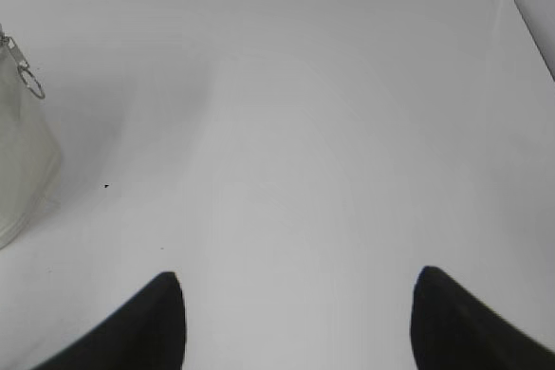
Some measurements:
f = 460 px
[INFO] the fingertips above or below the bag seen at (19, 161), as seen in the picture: Below.
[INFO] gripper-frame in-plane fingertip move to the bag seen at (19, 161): Left 209mm / down 41mm.
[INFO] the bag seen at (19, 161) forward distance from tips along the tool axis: 246mm.
